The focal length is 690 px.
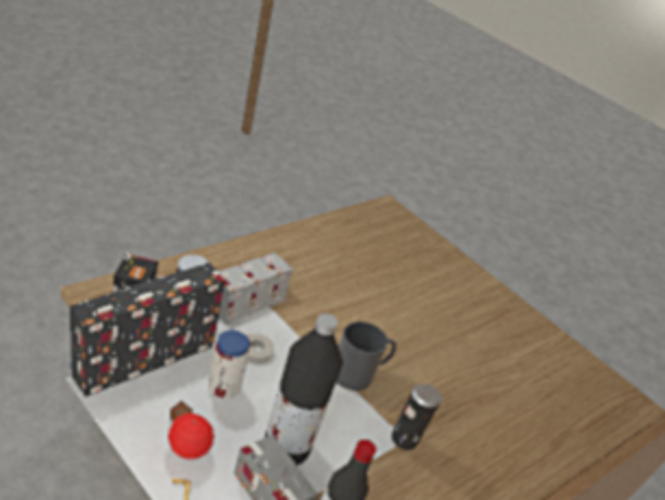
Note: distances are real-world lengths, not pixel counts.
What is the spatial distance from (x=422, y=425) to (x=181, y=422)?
427mm

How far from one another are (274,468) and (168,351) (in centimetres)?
33.2

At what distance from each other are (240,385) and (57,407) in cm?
112.5

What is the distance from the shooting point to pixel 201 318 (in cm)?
127.8

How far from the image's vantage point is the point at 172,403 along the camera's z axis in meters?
1.22

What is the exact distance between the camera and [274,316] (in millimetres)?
1483

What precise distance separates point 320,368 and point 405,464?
1.086ft

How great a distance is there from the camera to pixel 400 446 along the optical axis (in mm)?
1261

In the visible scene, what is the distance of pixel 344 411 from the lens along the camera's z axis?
1.31 m

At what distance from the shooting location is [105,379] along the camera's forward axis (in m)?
1.19

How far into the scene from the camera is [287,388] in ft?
3.53

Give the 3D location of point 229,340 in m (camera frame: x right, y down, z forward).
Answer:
(-0.182, 0.162, 1.207)

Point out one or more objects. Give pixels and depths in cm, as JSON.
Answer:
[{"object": "mug", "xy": [359, 361], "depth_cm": 131.3}, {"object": "box", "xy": [144, 327], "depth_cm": 118.2}, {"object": "bottle", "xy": [305, 390], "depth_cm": 105.8}]

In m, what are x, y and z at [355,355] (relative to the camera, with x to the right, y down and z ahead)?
(0.044, 0.203, 1.308)

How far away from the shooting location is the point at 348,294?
63.23 inches
